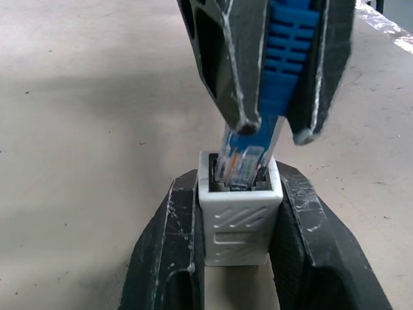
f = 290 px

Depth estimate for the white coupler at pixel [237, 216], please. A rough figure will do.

~8 centimeters

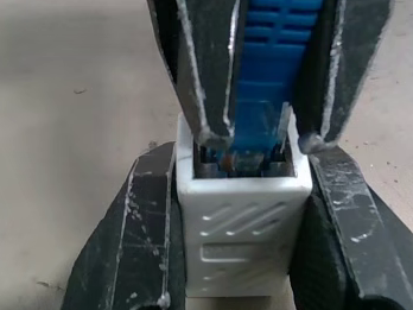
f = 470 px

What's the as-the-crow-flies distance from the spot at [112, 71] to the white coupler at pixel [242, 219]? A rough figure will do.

~7 centimeters

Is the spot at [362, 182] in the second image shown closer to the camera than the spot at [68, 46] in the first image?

Yes

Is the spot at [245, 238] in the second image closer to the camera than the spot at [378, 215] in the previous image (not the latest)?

Yes

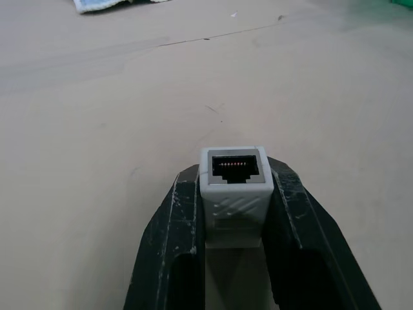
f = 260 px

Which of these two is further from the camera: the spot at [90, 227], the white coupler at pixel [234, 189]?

The spot at [90, 227]

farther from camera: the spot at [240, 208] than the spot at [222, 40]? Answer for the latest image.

No

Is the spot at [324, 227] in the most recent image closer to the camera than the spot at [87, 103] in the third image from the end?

Yes

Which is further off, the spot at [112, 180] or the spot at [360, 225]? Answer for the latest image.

The spot at [112, 180]

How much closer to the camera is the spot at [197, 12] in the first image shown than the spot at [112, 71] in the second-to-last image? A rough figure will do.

6 centimeters

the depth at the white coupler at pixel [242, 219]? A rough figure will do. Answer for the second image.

~8 centimeters

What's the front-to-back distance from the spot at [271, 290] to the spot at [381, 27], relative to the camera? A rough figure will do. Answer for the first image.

~13 centimeters

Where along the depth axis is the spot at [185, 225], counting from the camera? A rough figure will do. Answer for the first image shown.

~6 centimeters

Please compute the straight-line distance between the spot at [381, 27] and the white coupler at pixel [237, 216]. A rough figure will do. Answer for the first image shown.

~22 centimeters

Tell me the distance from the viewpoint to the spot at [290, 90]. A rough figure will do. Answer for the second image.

~7 centimeters

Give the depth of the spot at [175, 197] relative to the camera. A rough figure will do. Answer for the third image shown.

~7 centimeters

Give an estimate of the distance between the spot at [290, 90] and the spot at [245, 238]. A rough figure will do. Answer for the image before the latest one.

~3 centimeters

